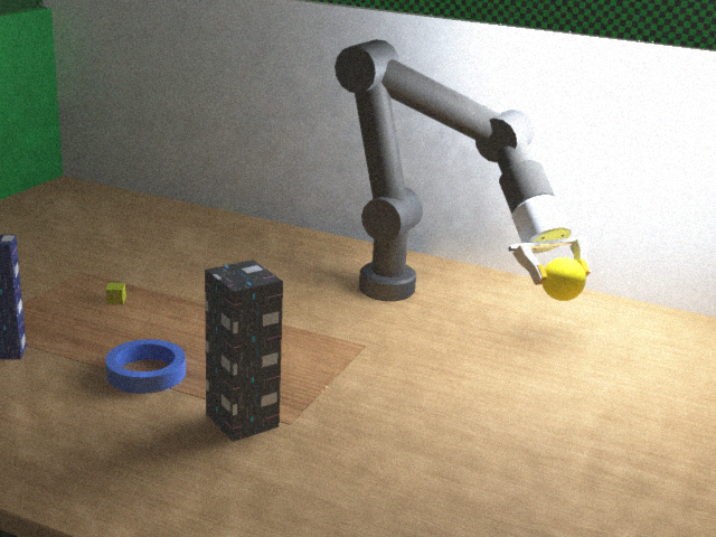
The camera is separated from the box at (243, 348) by 1.1 m.
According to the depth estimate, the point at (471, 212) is 1.6 m from the camera.
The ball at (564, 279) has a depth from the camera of 1.4 m.
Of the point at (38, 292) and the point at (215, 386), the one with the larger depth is the point at (38, 292).
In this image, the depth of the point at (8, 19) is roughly 1.8 m.
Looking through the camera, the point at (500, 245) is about 1.6 m away.
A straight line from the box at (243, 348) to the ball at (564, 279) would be 0.5 m long.
